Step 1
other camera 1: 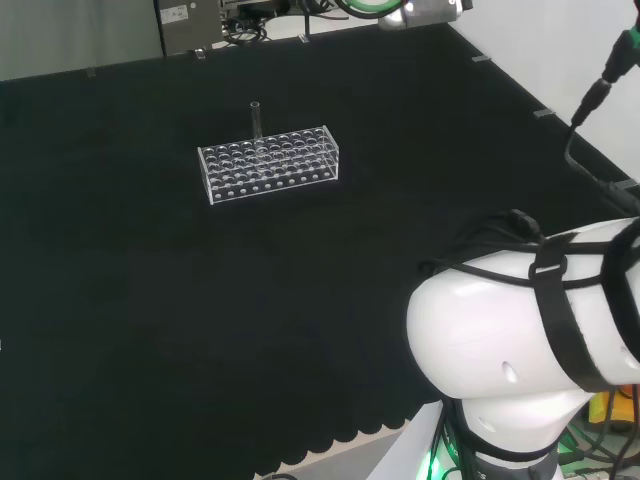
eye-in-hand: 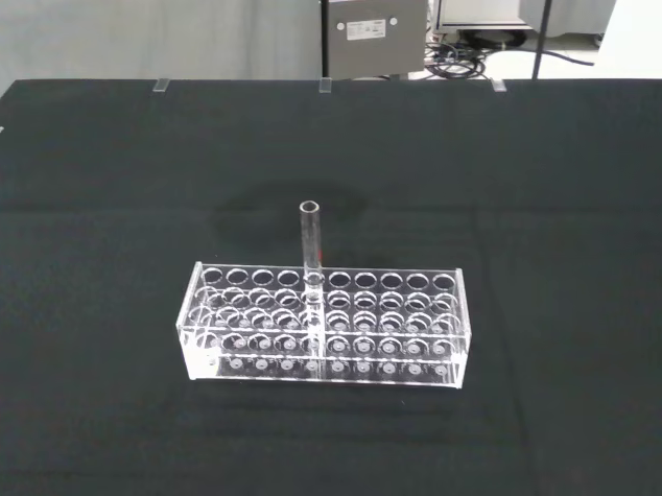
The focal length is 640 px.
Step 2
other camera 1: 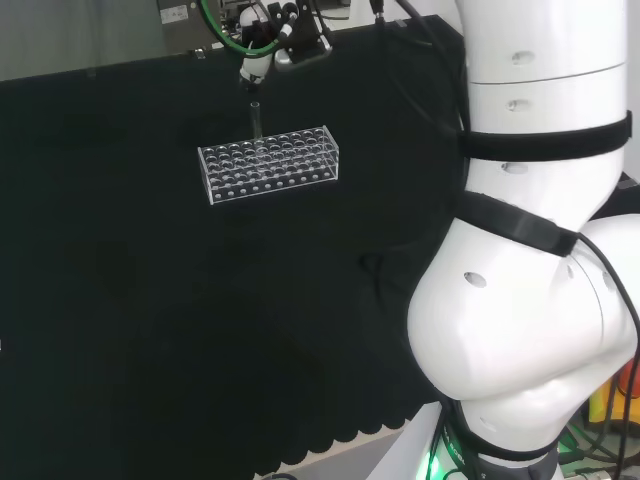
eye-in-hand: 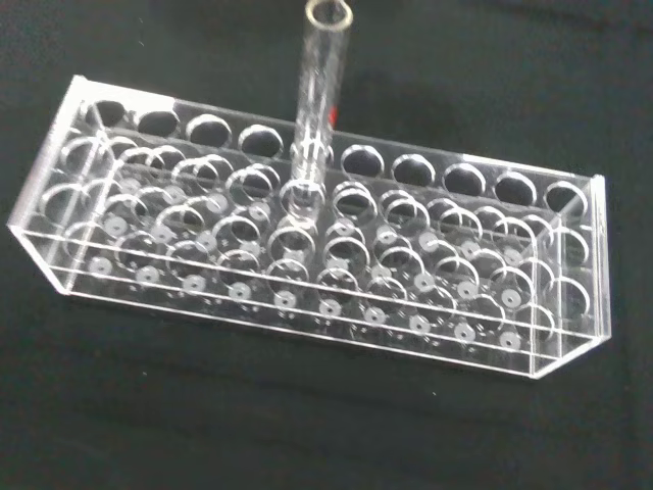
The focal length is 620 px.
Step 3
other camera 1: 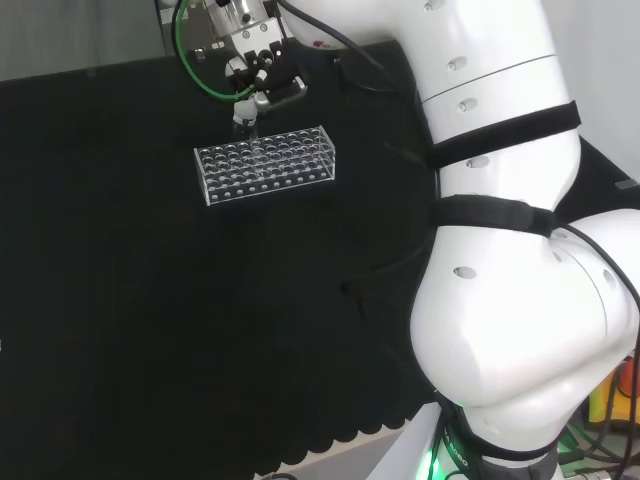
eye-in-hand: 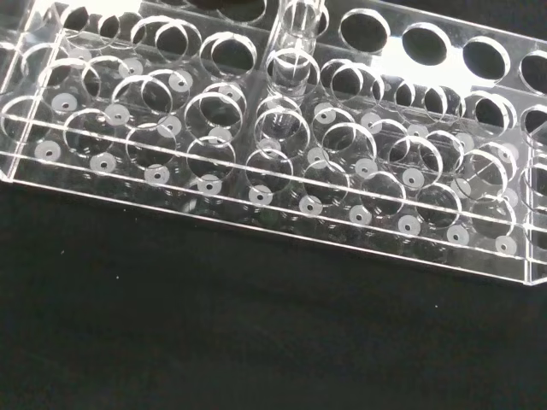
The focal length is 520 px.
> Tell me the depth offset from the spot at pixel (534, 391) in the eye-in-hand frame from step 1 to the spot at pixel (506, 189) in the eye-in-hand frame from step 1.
230 mm
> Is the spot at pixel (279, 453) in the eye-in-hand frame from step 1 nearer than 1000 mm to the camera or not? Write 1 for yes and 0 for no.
1
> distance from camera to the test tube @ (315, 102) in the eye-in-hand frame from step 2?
252 mm
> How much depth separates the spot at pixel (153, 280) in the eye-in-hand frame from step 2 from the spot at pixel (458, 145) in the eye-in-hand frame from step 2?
68 mm
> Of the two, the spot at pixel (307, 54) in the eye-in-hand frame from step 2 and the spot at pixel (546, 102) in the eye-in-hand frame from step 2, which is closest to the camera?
the spot at pixel (307, 54) in the eye-in-hand frame from step 2
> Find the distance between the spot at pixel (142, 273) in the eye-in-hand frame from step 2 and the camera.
320 mm
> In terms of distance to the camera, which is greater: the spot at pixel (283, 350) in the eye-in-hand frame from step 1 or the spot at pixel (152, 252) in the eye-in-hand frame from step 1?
the spot at pixel (152, 252) in the eye-in-hand frame from step 1
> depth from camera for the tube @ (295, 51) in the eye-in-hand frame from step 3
205 mm
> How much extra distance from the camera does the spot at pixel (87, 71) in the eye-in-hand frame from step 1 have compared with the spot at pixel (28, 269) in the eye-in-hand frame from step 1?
1148 mm
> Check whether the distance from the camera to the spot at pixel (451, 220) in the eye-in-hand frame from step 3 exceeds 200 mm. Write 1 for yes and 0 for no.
1
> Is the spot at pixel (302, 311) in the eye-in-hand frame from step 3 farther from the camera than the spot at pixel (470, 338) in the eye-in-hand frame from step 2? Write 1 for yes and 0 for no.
0
